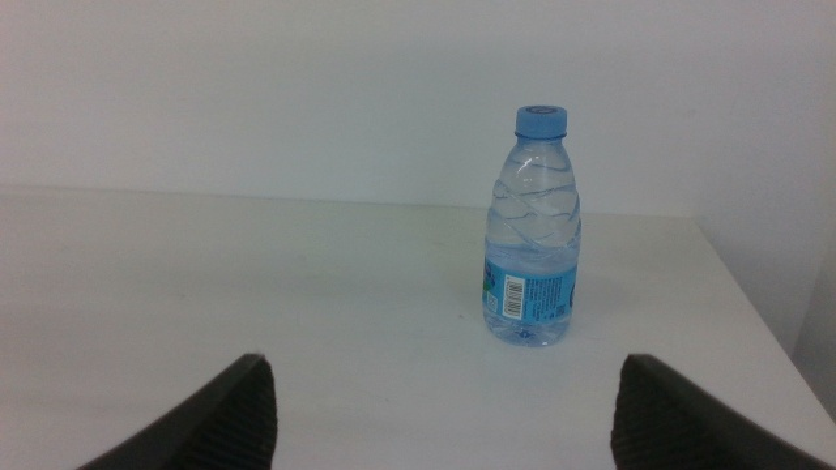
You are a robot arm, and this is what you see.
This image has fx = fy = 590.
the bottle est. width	6.1 cm.
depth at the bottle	38.3 cm.
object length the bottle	16.3 cm.
